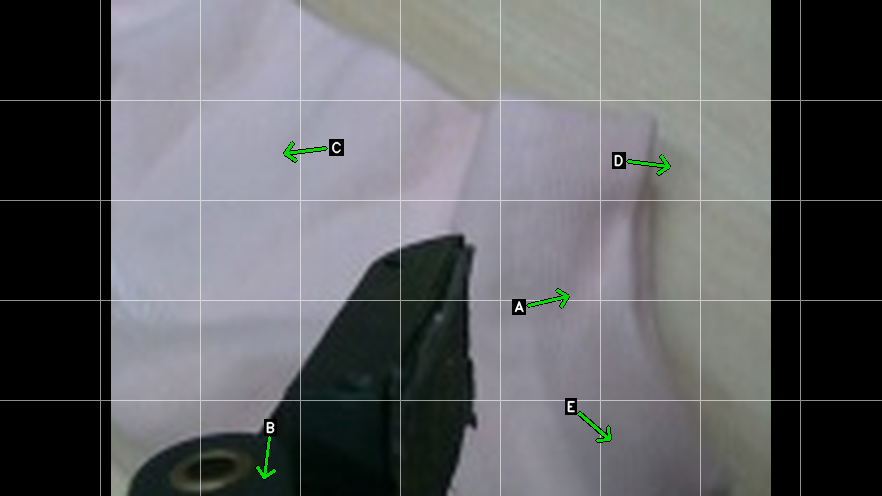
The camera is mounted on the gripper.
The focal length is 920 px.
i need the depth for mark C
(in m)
Approximately 0.171 metres.

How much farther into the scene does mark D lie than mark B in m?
Approximately 0.084 metres.

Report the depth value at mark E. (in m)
Approximately 0.139 metres.

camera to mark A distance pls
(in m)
Approximately 0.150 metres.

